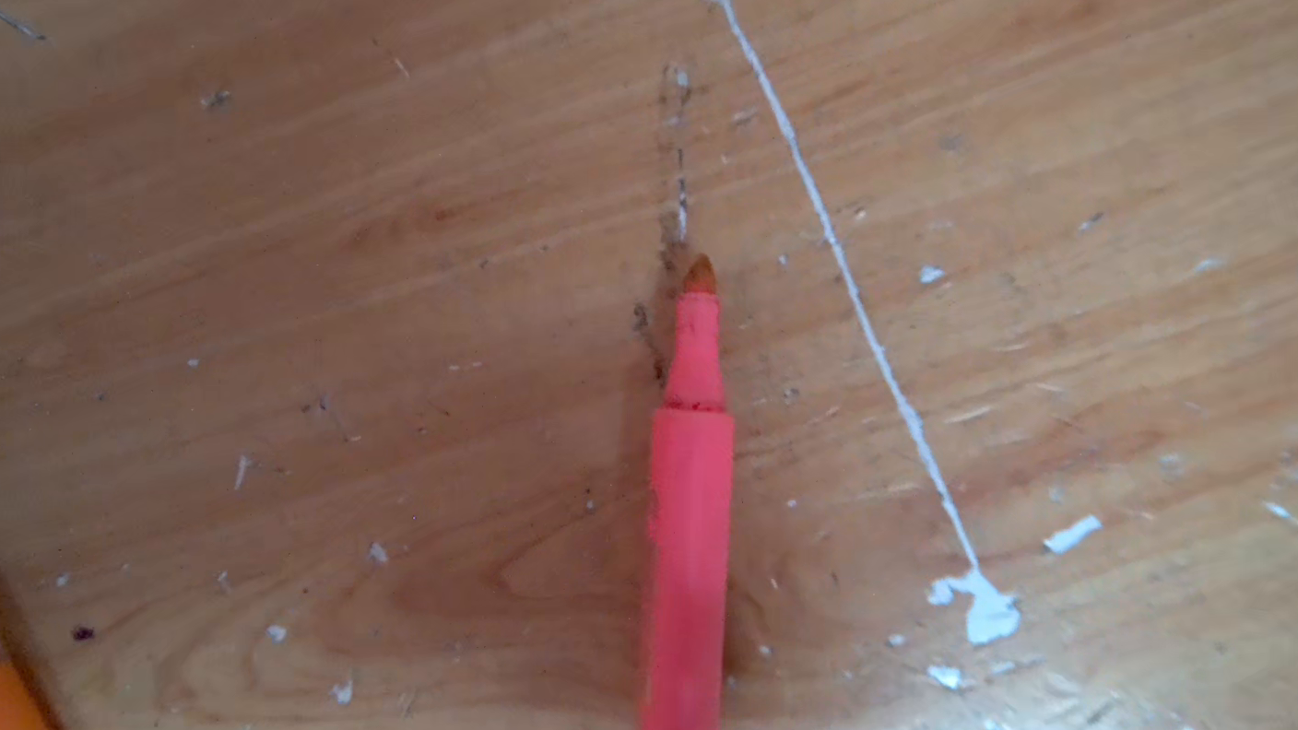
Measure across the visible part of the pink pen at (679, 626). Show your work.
Actual size ~ 1.4 cm
Edges: (644, 625), (724, 629)
Apparent size = sqrt((724 - 644)**2 + (629 - 625)**2) = 80 px
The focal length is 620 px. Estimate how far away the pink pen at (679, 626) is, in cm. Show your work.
Depth = focal length * actual size / apparent size = 620 * 1.4 / 80 = 10.8 cm
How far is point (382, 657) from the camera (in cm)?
12.6
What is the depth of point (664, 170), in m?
0.120
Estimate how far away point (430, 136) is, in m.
0.123
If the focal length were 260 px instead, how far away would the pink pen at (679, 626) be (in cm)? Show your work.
Depth = focal length * actual size / apparent size = 260 * 1.4 / 80 = 4.5 cm
